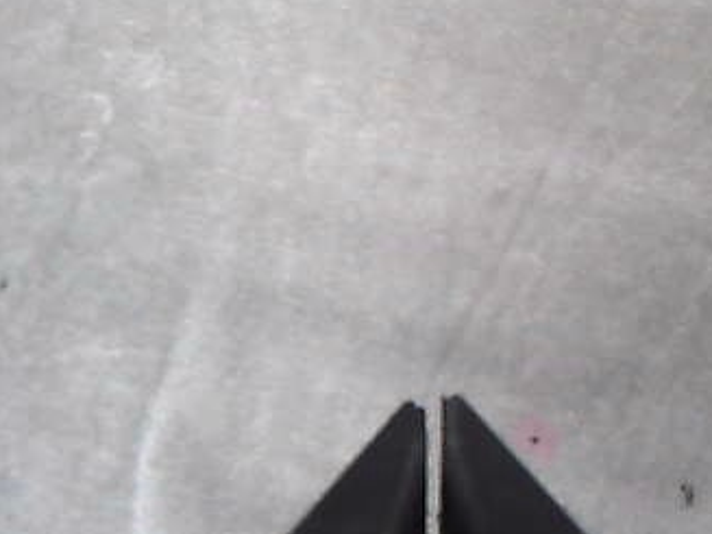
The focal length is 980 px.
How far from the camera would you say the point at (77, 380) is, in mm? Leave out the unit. 279
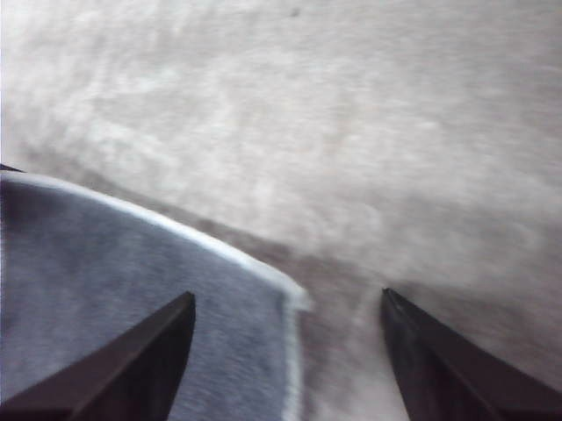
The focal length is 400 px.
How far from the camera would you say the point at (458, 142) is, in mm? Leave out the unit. 125
